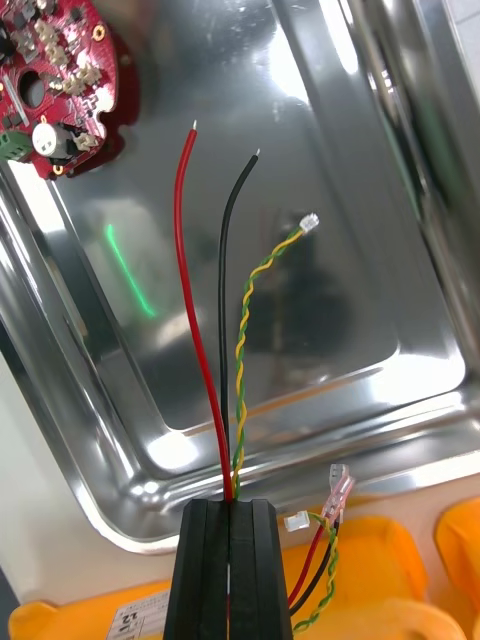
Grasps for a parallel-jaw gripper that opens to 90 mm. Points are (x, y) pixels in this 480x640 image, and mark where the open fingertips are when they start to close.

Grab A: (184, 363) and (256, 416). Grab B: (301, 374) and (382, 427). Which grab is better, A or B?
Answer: A

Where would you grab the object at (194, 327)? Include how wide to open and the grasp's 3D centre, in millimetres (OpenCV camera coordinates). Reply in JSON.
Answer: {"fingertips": [[194, 369], [224, 420]], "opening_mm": 26, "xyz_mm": [-10, 33, 173]}

